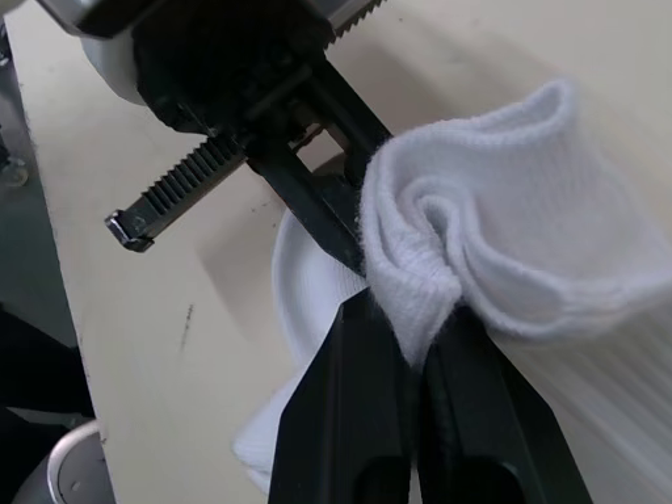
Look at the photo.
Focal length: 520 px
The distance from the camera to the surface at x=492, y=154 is 3.7 inches.
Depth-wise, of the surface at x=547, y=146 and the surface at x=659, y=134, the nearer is the surface at x=547, y=146.
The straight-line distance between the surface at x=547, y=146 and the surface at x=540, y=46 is 4.6 inches.
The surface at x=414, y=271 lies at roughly 2.9 inches from the camera.
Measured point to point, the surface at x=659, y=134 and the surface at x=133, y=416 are 8.0 inches apart.
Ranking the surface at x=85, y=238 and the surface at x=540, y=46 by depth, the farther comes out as the surface at x=85, y=238.
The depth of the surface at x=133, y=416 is 7.5 inches.
